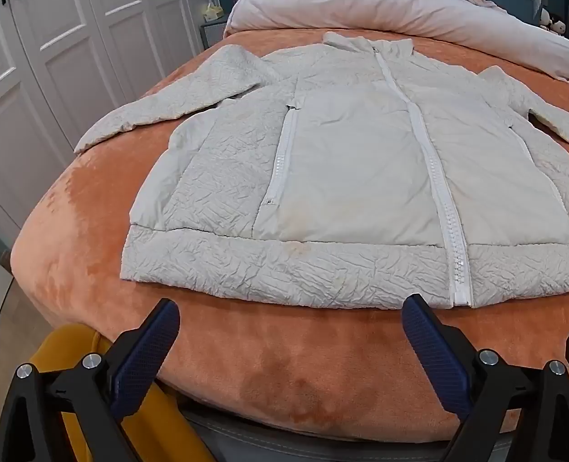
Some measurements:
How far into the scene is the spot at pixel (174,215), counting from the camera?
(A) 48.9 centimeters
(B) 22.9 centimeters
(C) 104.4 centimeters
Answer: B
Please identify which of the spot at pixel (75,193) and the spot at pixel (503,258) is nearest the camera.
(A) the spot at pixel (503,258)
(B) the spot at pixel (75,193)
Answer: A
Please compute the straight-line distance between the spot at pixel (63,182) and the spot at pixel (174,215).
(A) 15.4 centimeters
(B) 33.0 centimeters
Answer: B
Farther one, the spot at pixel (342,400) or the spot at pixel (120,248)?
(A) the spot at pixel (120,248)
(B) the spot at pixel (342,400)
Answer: A
